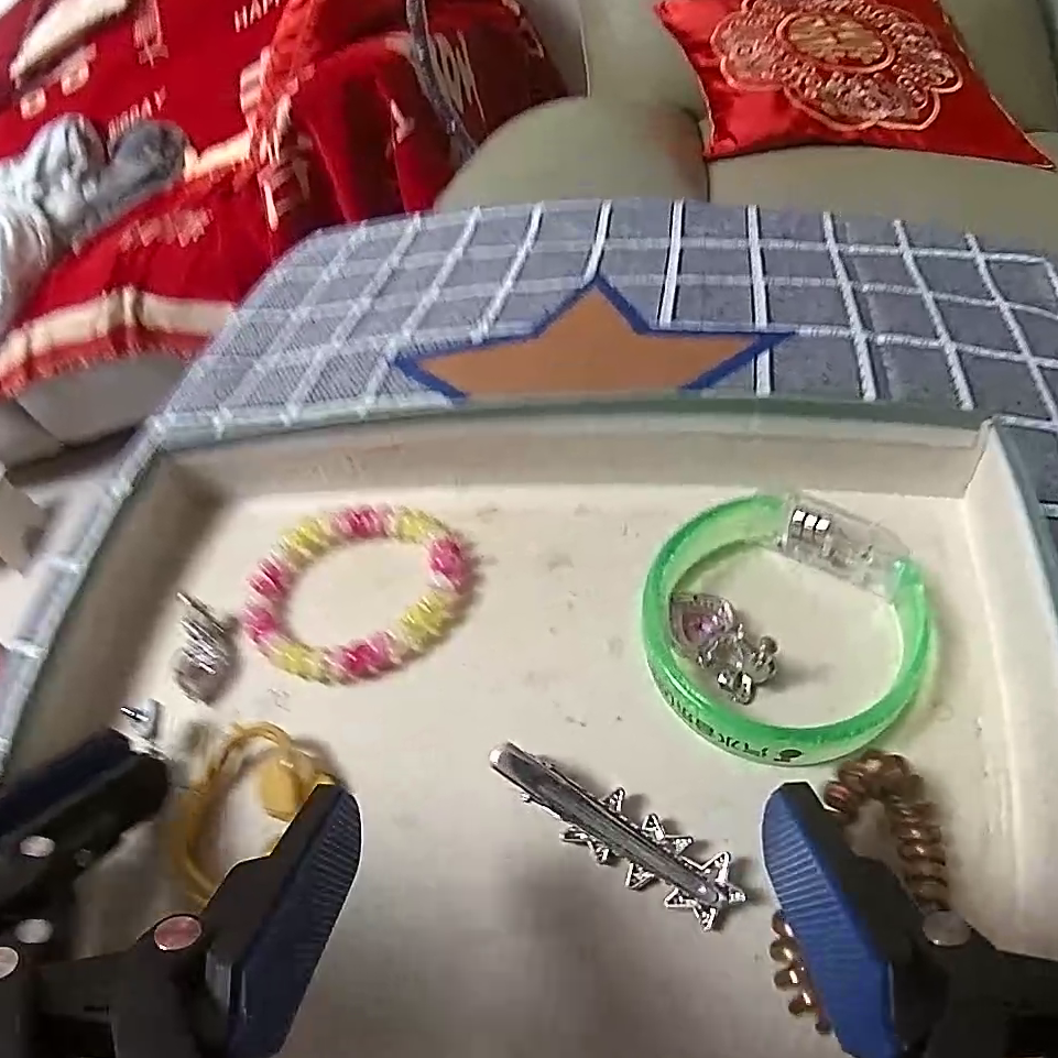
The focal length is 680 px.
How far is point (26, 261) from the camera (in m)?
0.808
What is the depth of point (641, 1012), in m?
0.128
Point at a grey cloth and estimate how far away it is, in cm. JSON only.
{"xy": [47, 200], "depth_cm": 86.0}
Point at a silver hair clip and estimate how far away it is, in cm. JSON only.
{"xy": [604, 831], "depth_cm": 14.8}
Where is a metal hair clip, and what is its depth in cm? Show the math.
Location: (708, 632)
Opposite edges: (671, 599), (766, 681)
Span in pixels = √((766 - 671)² + (681 - 599)²) = 125 px
Real span ≈ 3.2 cm
Distance = focal length × real span / span in pixels = 680 × 3.2 / 125 = 17.4 cm
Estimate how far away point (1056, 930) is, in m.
0.104
